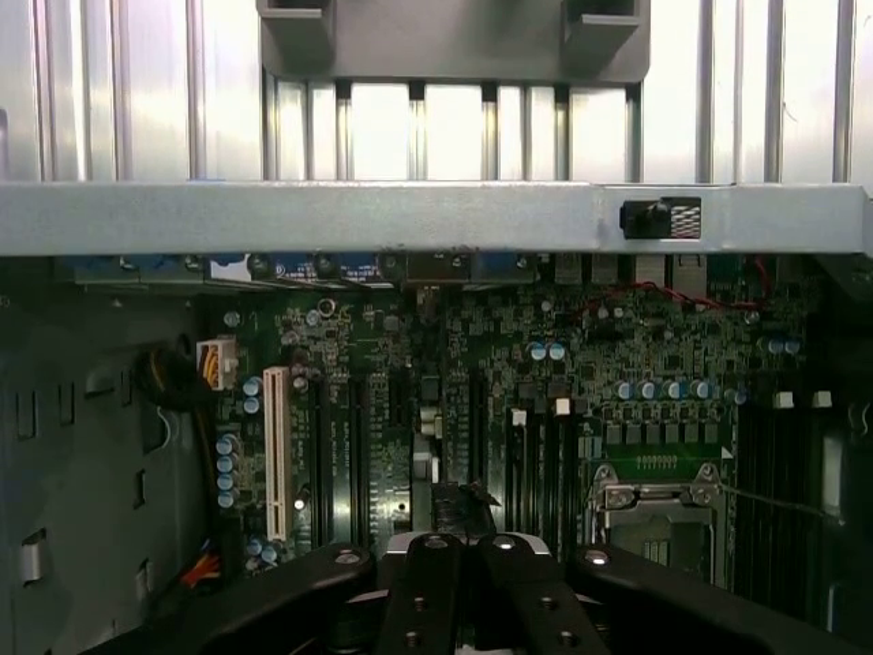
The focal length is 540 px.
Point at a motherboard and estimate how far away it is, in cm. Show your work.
Location: (587, 401)
Edge pixels: (217, 407), (739, 422)
Span in the image = √((739 - 217)² + (422 - 407)²) = 522 px
Real span ≈ 27.4 cm
Depth = focal length × real span / span in the image = 540 × 27.4 / 522 = 28.3 cm
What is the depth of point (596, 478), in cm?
28.2
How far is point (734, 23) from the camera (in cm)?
29.5
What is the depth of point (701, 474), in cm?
28.4
